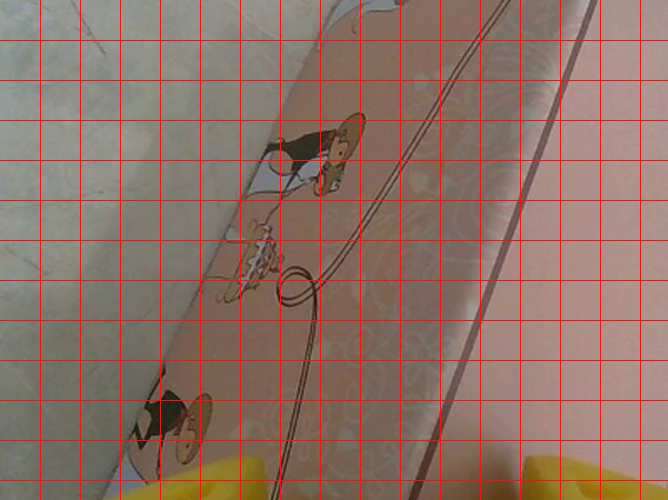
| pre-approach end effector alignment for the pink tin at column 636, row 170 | right by 41 mm and up by 34 mm |
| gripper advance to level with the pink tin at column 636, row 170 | 36 mm |
